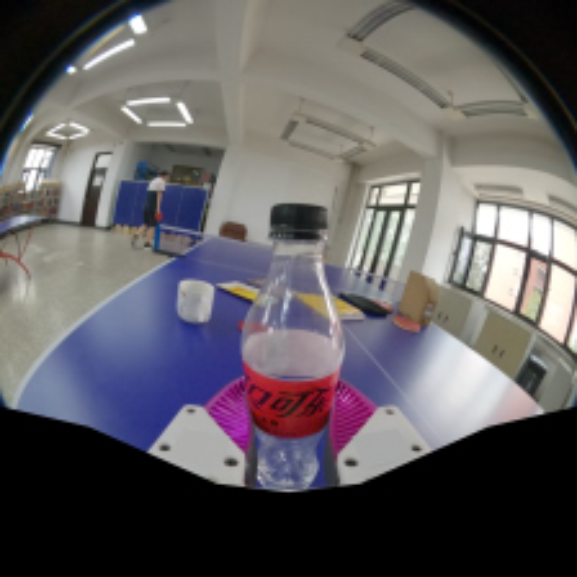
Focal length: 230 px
foreground pick, the spot at pixel (142, 397) vs the spot at pixel (135, 227):
spot at pixel (142, 397)
foreground pick, the spot at pixel (359, 364) vs the spot at pixel (397, 163):
spot at pixel (359, 364)
foreground pick, the spot at pixel (212, 289) vs the spot at pixel (459, 266):
spot at pixel (212, 289)
Distance (the spot at pixel (217, 168), the spot at pixel (397, 163)) (m):
6.51
the spot at pixel (217, 168) z distance from camera (m):
7.57
